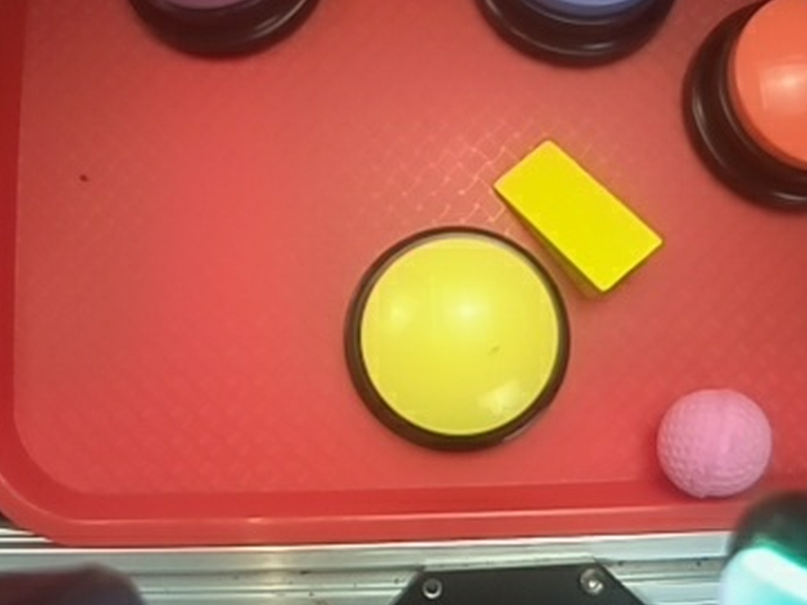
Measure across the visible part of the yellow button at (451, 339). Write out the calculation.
Physical size ~ 8.2 cm
Opposite edges: (346, 339), (566, 339)
Size in pixels = 566 - 346 = 220 px
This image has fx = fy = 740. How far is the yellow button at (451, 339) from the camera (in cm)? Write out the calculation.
Depth = focal length * physical size / size in pixels = 740 * 8.2 / 220 = 27.6 cm
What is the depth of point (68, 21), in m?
0.31
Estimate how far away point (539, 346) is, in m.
0.27
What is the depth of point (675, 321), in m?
0.30
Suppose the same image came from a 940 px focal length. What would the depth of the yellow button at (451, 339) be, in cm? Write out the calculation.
Depth = focal length * physical size / size in pixels = 940 * 8.2 / 220 = 35.0 cm
